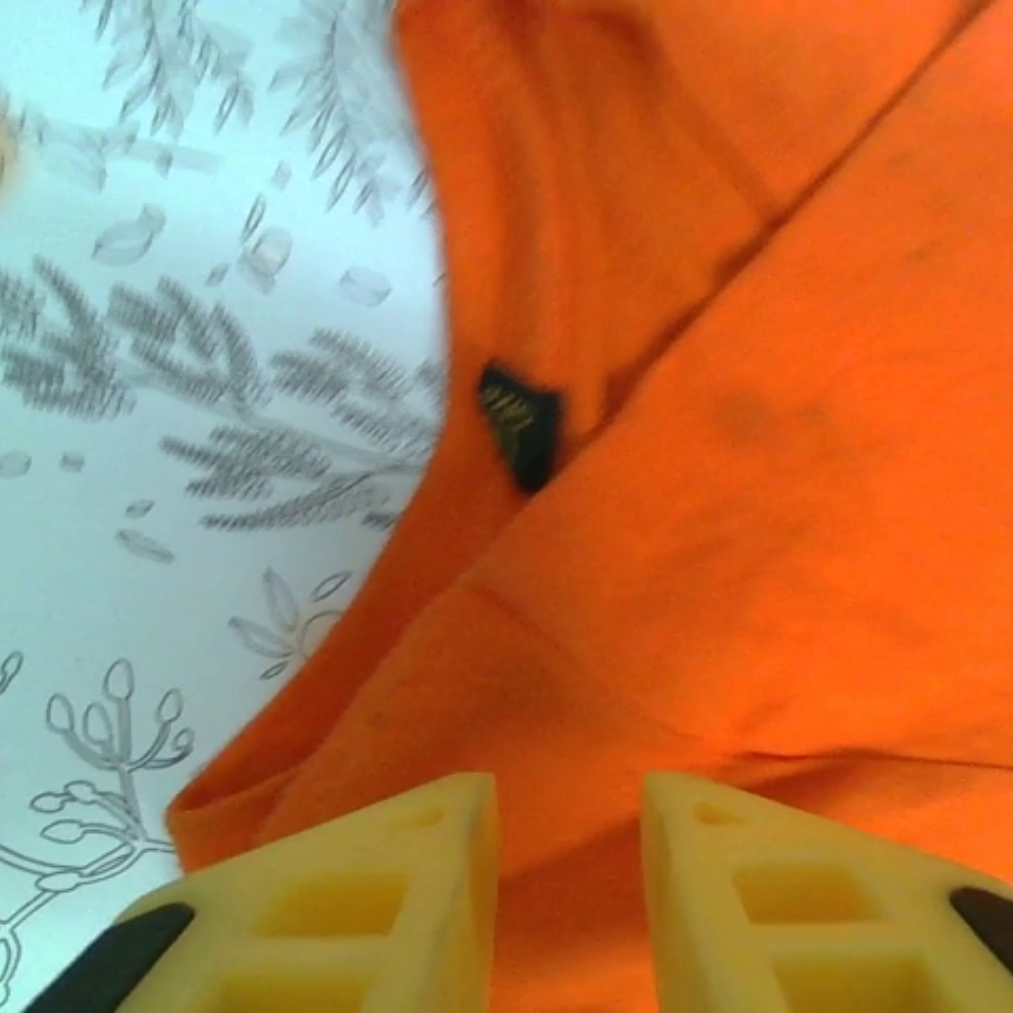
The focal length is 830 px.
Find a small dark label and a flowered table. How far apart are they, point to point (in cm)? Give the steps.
Small dark label: at (520, 423), depth ≈ 13.3 cm
Flowered table: at (85, 423), depth ≈ 13.1 cm
Offset across the image ≈ 7.0 cm
Depth offset = 13.3 - 13.1 = 0.2 cm
Straight-line distance = sqrt(offset across the image^2 + depth offset^2) = sqrt(7.0^2 + 0.2^2) = 7.0 cm
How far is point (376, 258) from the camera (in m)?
0.144
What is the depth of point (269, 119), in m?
0.143
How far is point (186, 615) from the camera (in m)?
0.131
